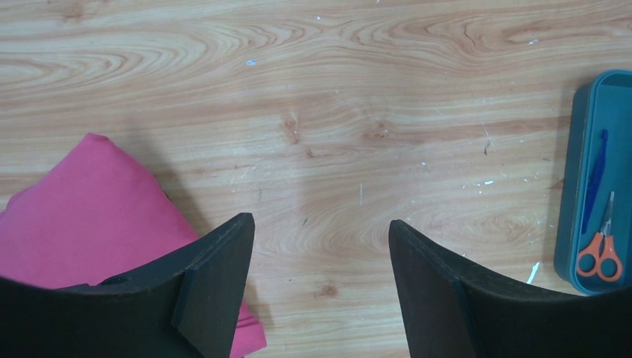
Find the distance between the surface at (x=141, y=226) and the surface at (x=51, y=115). About 17.1 centimetres, straight-line.
Which is closer: the surface at (x=141, y=226), the surface at (x=288, y=216)? The closer one is the surface at (x=141, y=226).
What distance is there between the surface at (x=606, y=147) and the surface at (x=288, y=216)? Estimated: 33.2 centimetres.
dist the surface at (x=59, y=178) to the surface at (x=327, y=250)? It comes to 24.5 centimetres.
Distance of the surface at (x=59, y=178) from the lens? That's 26.7 centimetres.
Along the viewing direction, how far away is the surface at (x=606, y=147)? 32.5 centimetres from the camera.
Does the surface at (x=58, y=278) lie beyond 20 centimetres of the camera? Reply YES or NO. YES
What depth does the camera see the surface at (x=327, y=250) at? Approximately 33.0 centimetres.
